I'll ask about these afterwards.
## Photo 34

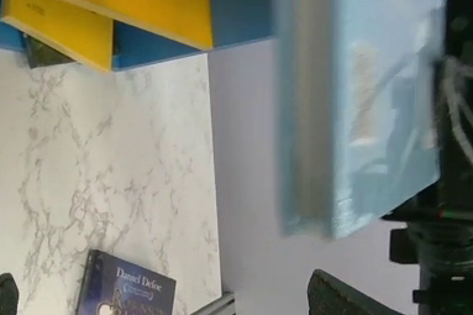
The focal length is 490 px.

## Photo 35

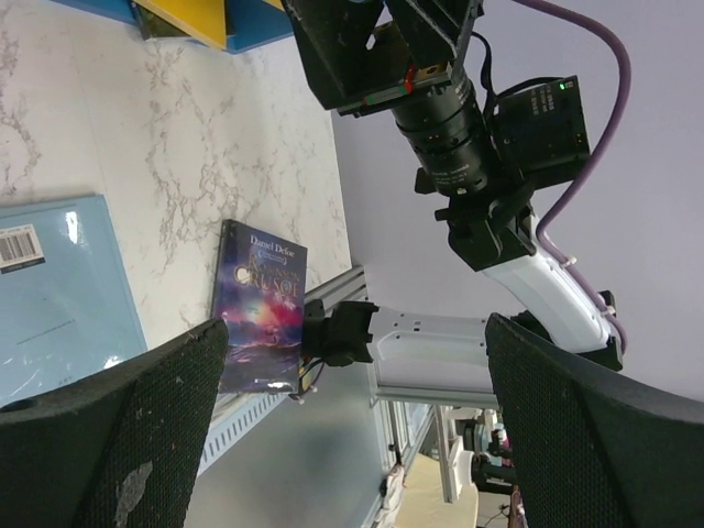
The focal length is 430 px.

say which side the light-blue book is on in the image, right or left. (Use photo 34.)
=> right
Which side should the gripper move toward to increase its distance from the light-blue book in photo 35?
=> right
